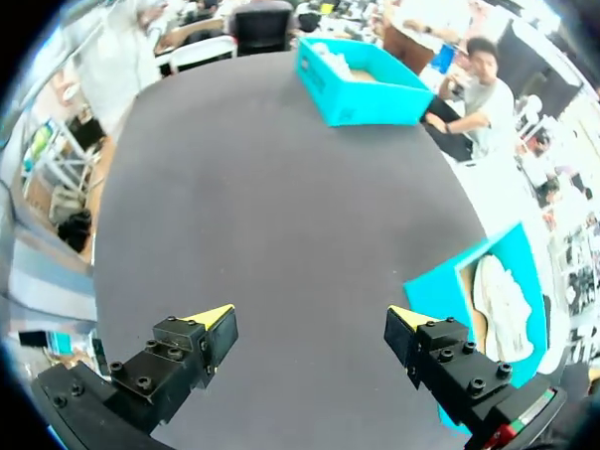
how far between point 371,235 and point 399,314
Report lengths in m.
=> 0.295 m
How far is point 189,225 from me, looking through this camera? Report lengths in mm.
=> 359 mm
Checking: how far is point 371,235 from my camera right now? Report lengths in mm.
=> 375 mm
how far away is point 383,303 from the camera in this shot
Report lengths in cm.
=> 32.6 cm
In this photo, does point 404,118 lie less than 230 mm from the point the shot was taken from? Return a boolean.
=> False
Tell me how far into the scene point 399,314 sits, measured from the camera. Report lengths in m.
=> 0.093 m
